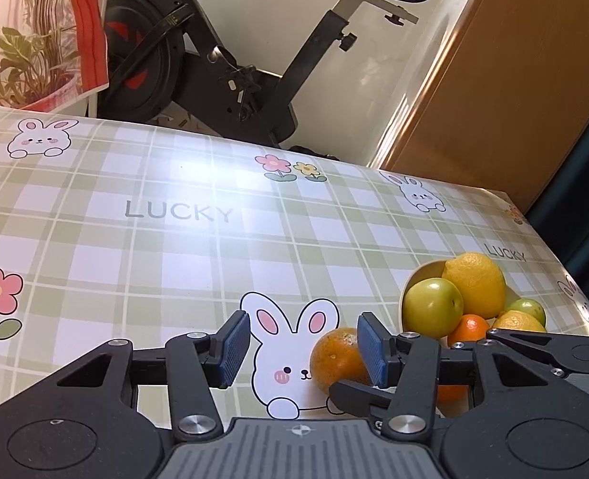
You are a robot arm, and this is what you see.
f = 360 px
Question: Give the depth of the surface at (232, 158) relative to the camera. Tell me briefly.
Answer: Measured from the camera, the surface at (232, 158) is 362 mm away.

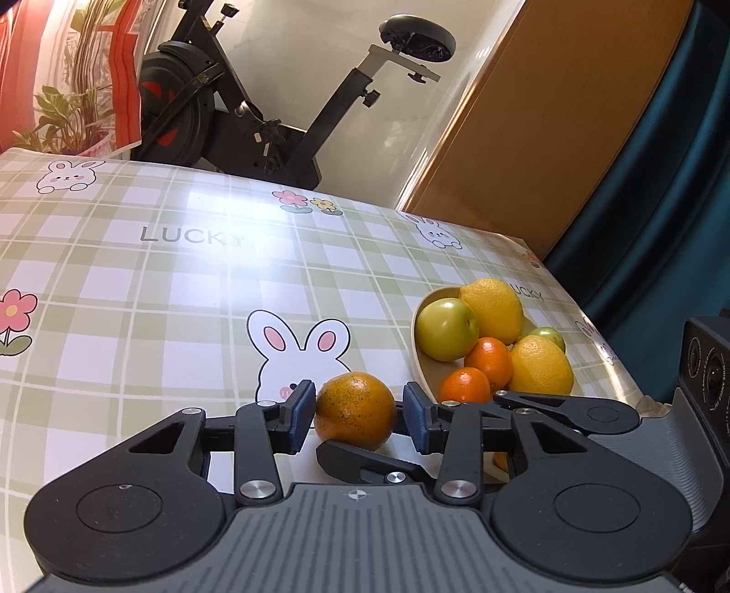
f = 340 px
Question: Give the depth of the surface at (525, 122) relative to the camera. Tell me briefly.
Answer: Measured from the camera, the surface at (525, 122) is 490 mm away.

